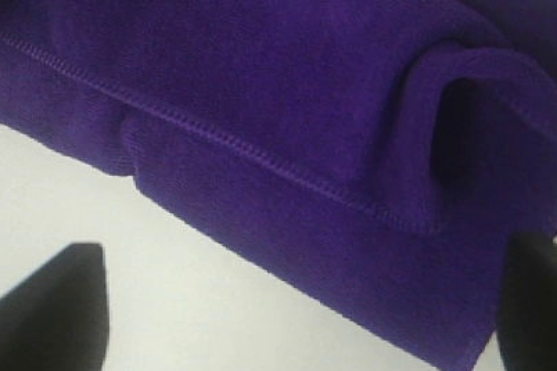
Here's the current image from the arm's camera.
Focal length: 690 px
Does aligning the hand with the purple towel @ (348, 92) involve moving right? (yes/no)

Yes.

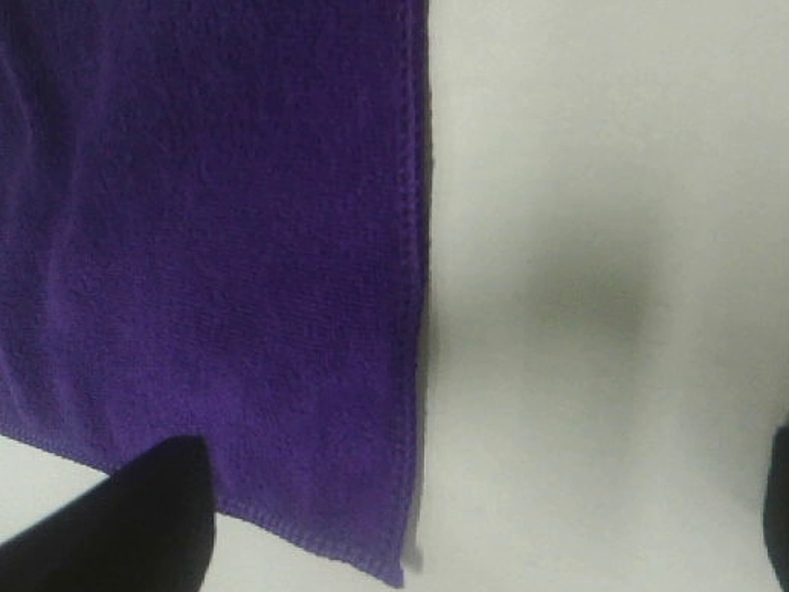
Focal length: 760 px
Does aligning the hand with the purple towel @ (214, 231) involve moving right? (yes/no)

No.

